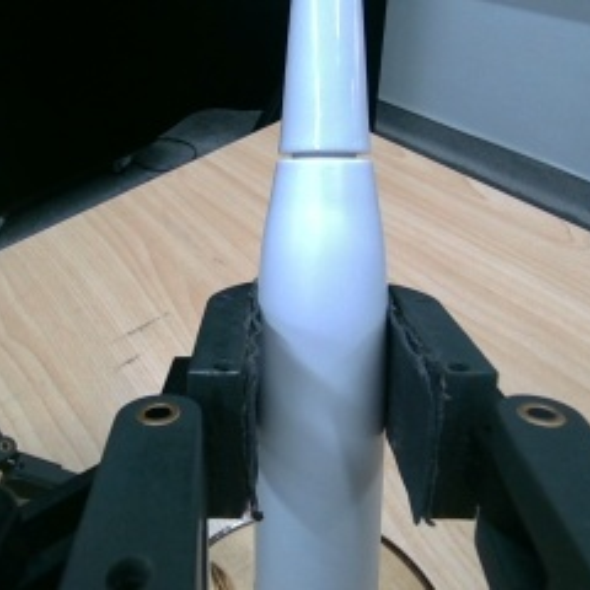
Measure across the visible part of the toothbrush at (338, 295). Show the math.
Physical size ≈ 2.2 cm
Opposite edges: (259, 294), (386, 296)
Apparent size = √((386 − 259)² + (296 − 294)²) = 127 px
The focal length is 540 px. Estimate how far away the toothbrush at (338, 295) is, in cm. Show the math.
Depth = focal length × physical size / apparent size = 540 × 2.2 / 127 = 9.4 cm
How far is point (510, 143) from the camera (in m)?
1.41
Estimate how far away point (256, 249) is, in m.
0.39
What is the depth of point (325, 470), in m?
0.09
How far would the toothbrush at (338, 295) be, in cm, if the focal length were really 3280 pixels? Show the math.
Depth = focal length × physical size / apparent size = 3280 × 2.2 / 127 = 56.8 cm
